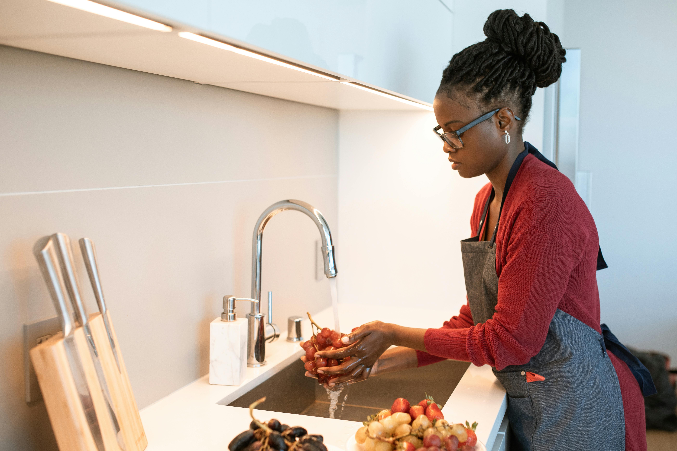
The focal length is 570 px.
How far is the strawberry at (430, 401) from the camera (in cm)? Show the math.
Endpoints: (425, 394), (443, 406)
Physical span ≈ 3.5 cm
Span in the image = √((443 - 425)² + (406 - 394)²) = 22 px
Distance from the camera = focal length × physical span / span in the image = 570 × 3.5 / 22 = 90.7 cm
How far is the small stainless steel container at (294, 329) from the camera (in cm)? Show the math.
Endpoints: (295, 315), (295, 342)
Physical span ≈ 7.4 cm
Span in the image = 342 - 315 = 27 px
Distance from the camera = focal length × physical span / span in the image = 570 × 7.4 / 27 = 156.2 cm
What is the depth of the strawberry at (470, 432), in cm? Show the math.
Endpoints: (474, 421), (473, 446)
Physical span ≈ 3.8 cm
Span in the image = √((474 - 473)² + (446 - 421)²) = 25 px
Distance from the camera = focal length × physical span / span in the image = 570 × 3.8 / 25 = 86.6 cm
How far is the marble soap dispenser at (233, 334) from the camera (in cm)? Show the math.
Endpoints: (233, 295), (218, 384)
Physical span ≈ 19.5 cm
Span in the image = √((233 - 218)² + (384 - 295)²) = 90 px
Distance from the camera = focal length × physical span / span in the image = 570 × 19.5 / 90 = 123.5 cm
